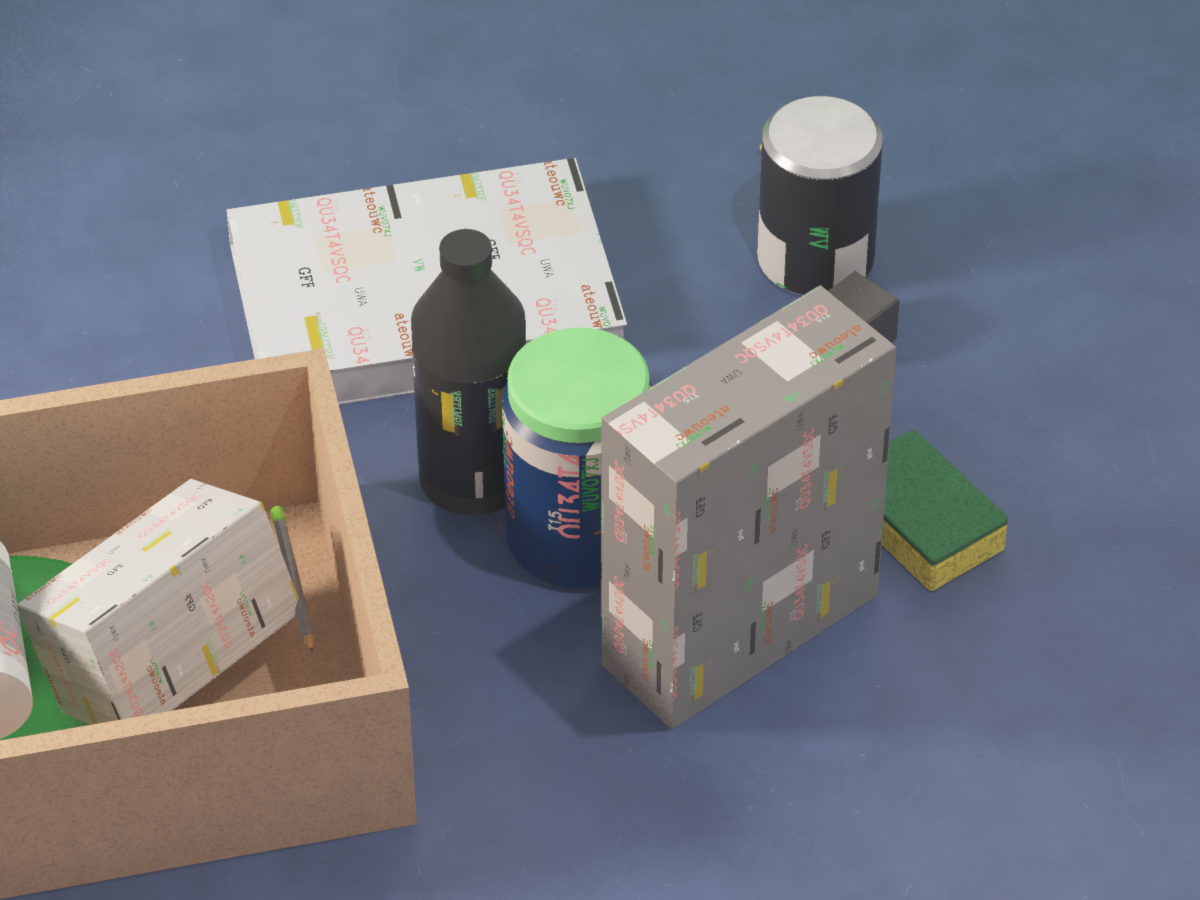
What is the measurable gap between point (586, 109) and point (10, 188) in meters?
0.380

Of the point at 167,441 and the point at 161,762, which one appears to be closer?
the point at 161,762

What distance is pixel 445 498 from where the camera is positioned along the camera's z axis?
234.3 centimetres

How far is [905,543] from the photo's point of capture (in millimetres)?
2303

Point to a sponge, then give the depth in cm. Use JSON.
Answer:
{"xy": [936, 514], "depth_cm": 230.8}

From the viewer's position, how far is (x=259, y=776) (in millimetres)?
2129

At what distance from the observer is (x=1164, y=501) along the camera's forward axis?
7.723 ft

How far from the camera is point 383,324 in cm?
241.2

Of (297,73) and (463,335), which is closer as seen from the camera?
(463,335)

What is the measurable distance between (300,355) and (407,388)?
154 millimetres

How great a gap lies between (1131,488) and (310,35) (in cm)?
65.9

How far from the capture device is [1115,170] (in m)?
2.550

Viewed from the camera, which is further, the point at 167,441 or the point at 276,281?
the point at 276,281

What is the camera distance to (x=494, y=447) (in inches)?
90.88

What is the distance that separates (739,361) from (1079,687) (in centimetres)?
29.5

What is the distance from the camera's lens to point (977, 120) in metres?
2.583

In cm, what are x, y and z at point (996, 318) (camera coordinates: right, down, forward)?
(24.8, -8.2, 245.9)

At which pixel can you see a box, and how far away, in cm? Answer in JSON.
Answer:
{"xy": [161, 606], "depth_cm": 216.6}

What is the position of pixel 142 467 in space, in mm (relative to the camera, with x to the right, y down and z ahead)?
(-267, 10, 2295)
